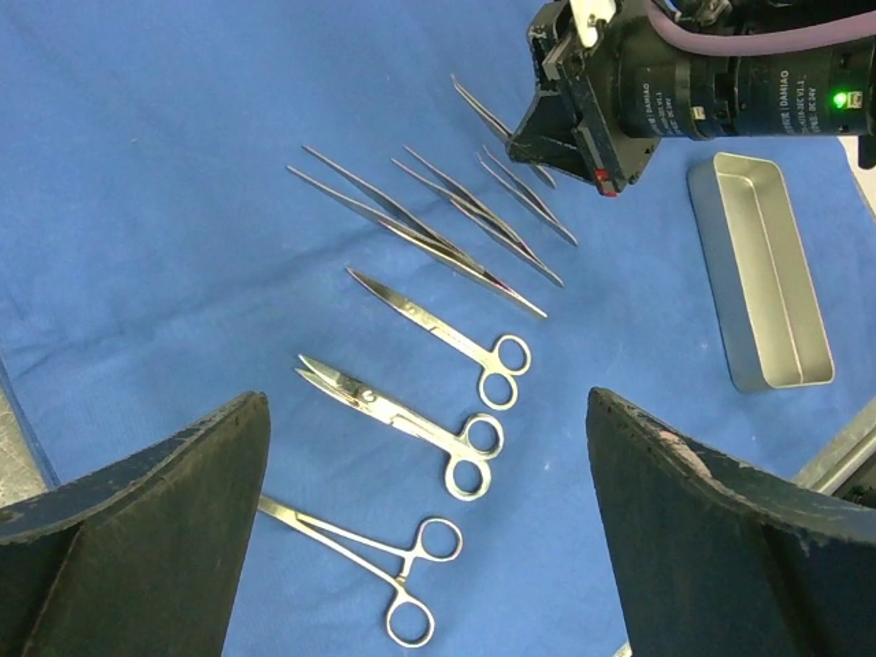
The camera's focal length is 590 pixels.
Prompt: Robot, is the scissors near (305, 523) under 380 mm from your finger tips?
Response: Yep.

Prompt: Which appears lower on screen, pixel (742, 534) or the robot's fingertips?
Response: Pixel (742, 534).

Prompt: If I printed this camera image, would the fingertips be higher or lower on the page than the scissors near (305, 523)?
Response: Higher.

